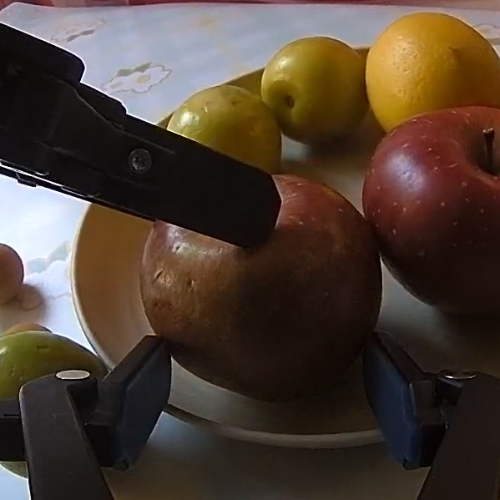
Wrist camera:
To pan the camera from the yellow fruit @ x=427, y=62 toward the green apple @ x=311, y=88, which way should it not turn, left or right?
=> right
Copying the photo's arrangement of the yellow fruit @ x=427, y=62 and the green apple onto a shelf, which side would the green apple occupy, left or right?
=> left
